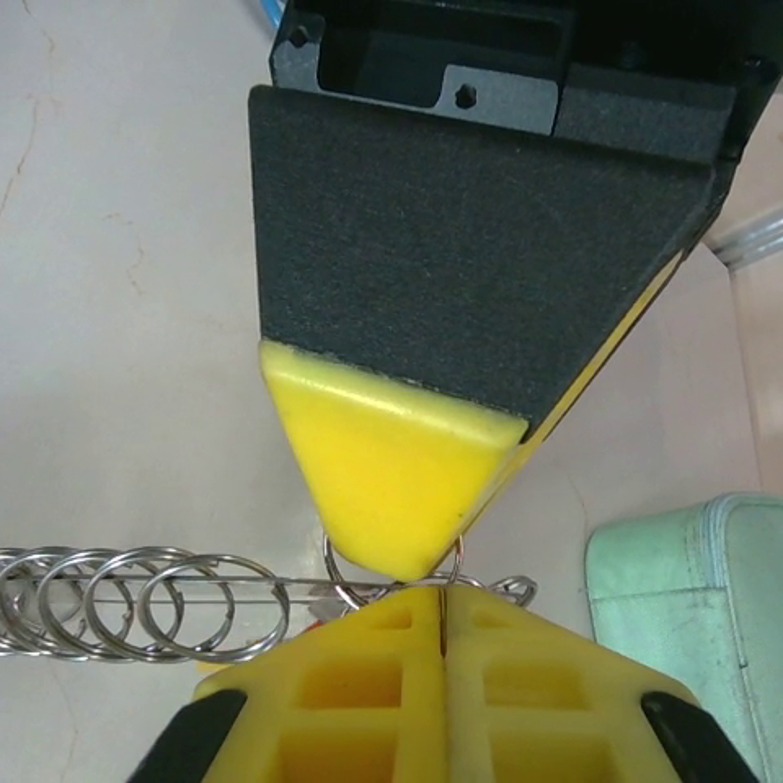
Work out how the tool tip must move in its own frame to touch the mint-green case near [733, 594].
6.1in to the right, then 6.9in down, then 7.3in forward
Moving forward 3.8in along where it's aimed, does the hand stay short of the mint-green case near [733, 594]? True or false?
true
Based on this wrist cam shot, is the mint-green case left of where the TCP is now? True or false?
false
